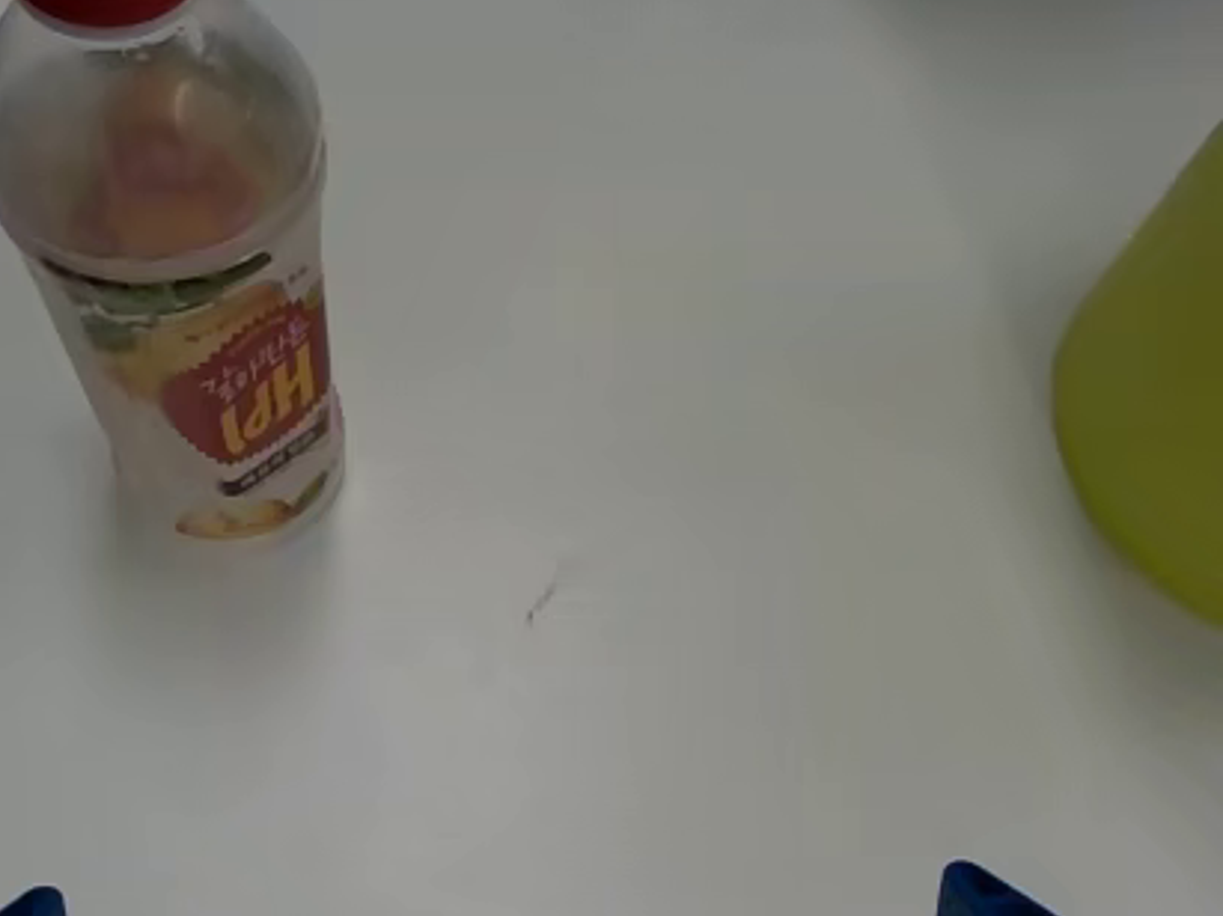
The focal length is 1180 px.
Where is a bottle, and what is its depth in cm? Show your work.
Position in the image: (162, 185)
Edges: (3, 227), (313, 80)
Span in the image = sqrt((313 - 3)^2 + (227 - 80)^2) = 343 px
Actual span: about 6.4 cm
Depth = focal length * actual span / span in the image = 1180 * 6.4 / 343 = 22.0 cm
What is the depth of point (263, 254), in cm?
22.7
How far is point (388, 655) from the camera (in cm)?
34.0
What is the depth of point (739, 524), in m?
0.370
